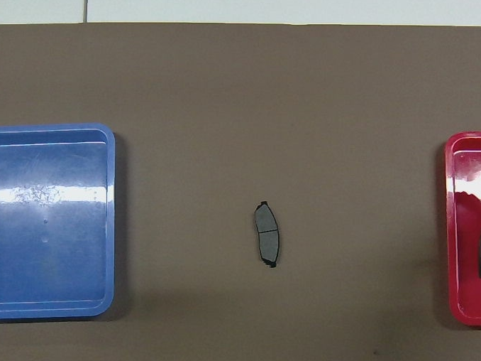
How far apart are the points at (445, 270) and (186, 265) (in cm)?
45.3
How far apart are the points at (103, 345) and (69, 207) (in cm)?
24.7
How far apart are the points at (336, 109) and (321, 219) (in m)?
0.204
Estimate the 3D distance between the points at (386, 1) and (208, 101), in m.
0.384
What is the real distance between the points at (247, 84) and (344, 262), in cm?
36.8
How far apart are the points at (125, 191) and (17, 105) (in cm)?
25.6
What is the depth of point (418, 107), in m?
0.884
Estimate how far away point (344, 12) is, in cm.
90.9
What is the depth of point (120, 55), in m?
0.895
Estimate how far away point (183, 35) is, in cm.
89.3
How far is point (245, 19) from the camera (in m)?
0.904
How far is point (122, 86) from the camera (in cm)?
88.8
